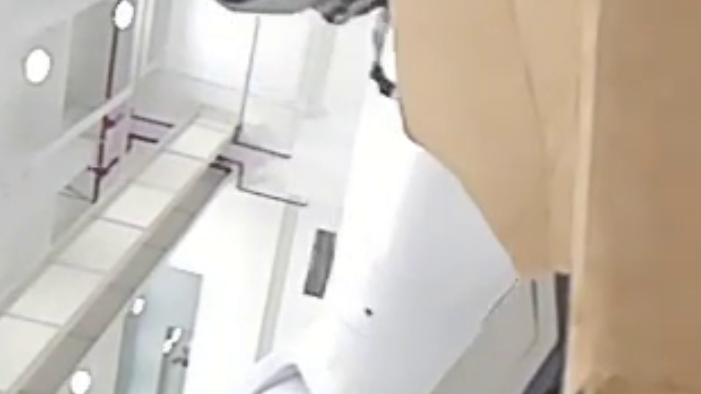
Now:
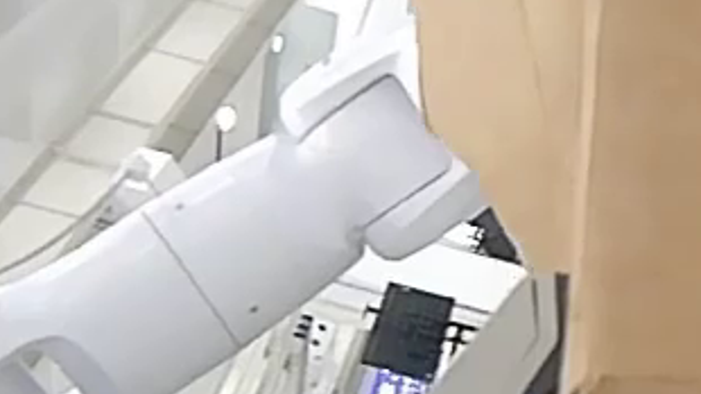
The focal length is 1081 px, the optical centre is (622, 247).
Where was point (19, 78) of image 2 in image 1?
out of view
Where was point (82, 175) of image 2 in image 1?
out of view
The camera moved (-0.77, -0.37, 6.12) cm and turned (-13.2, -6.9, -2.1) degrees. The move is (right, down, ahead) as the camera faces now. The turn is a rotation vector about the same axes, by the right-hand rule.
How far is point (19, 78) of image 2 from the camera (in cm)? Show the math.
In image 1: out of view, so can't triangulate
Estimated depth: about 586.1 cm
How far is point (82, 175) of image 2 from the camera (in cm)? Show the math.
In image 1: out of view, so can't triangulate
Estimated depth: about 593.4 cm
